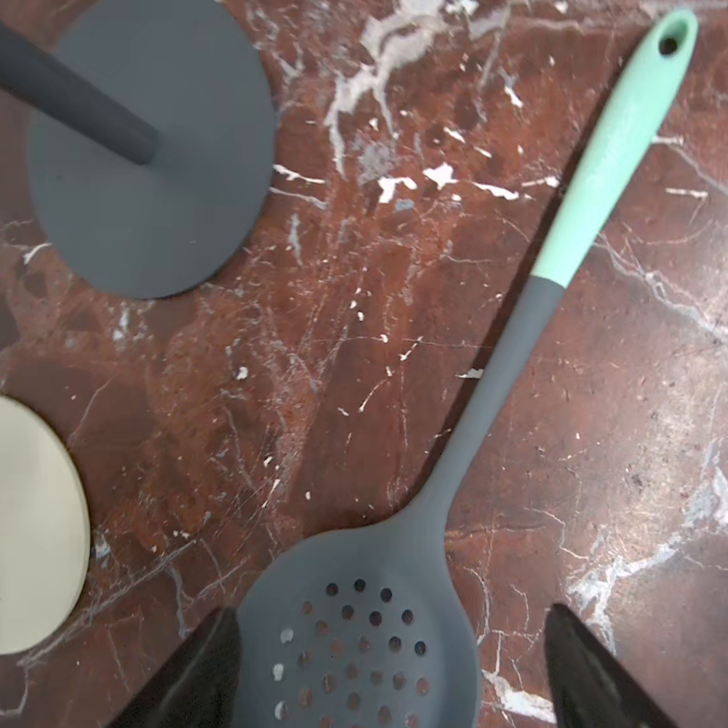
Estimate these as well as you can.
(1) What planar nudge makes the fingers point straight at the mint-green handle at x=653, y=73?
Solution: 10 centimeters right / 11 centimeters up
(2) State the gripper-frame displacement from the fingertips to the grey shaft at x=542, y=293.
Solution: 6 centimeters right / 4 centimeters up / 11 centimeters forward
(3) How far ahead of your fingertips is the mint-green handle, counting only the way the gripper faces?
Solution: roughly 13 centimeters
